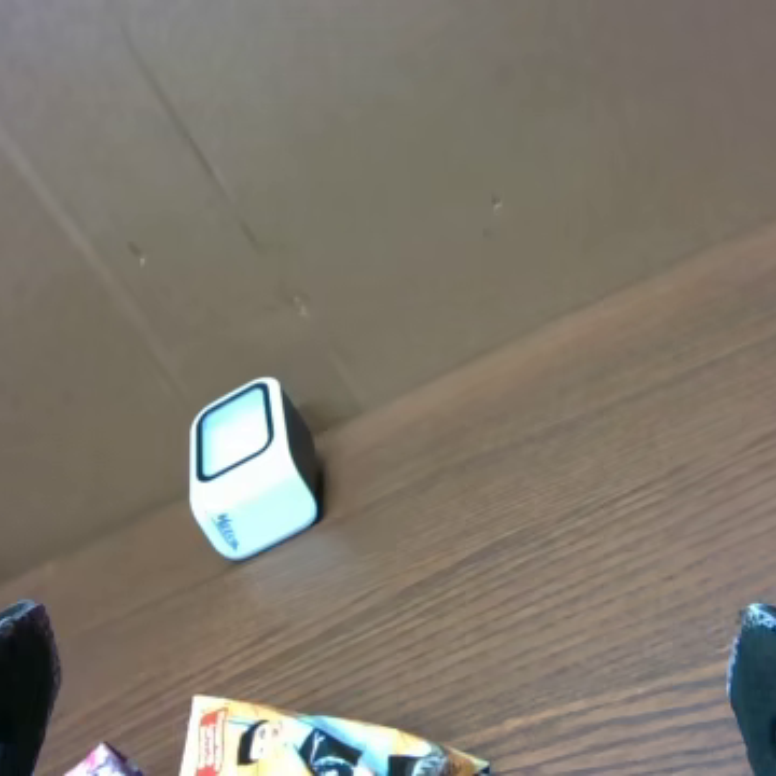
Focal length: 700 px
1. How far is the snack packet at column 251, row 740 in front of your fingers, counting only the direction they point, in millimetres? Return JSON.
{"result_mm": 125}
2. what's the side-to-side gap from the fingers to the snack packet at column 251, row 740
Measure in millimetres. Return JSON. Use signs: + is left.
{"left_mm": 57}
